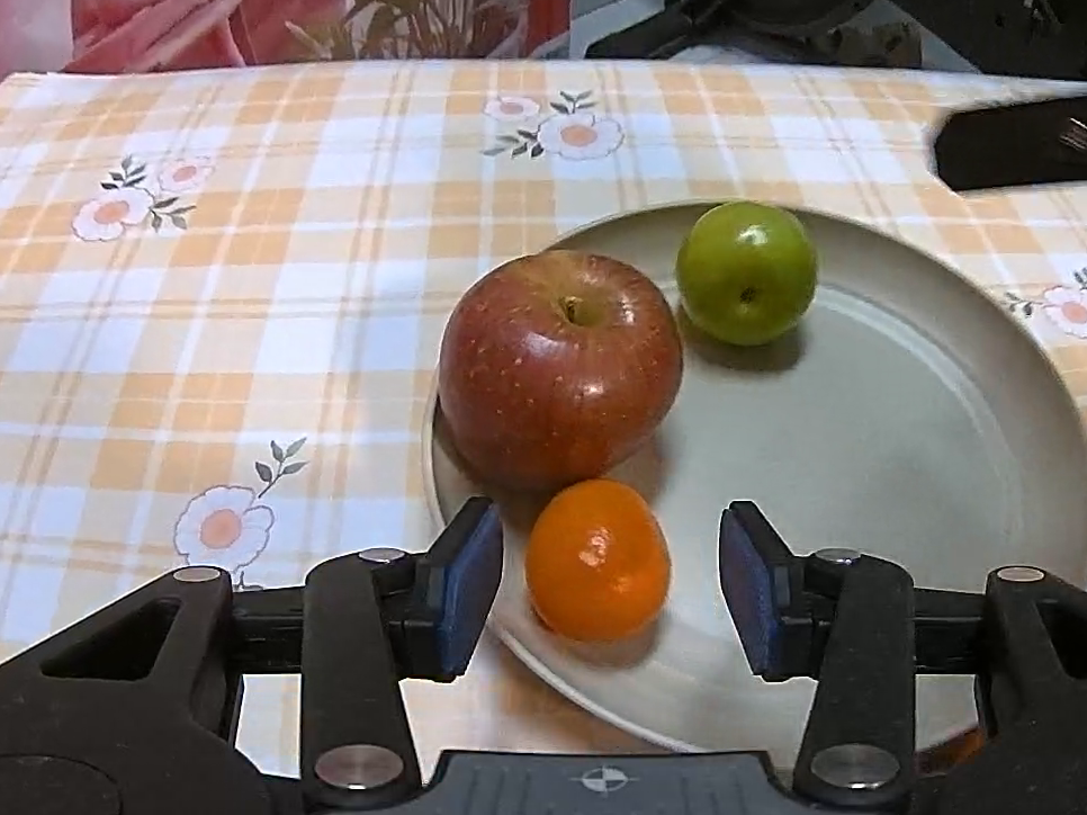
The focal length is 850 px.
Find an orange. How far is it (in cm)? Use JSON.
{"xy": [595, 566], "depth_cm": 18.9}
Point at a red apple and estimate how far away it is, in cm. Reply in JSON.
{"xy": [564, 357], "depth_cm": 20.3}
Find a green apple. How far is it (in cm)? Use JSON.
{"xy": [745, 266], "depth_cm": 25.3}
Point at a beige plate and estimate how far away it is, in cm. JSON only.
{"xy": [907, 429], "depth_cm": 25.7}
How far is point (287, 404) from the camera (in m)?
0.258
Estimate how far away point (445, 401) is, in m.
0.212
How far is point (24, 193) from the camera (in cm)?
33.1
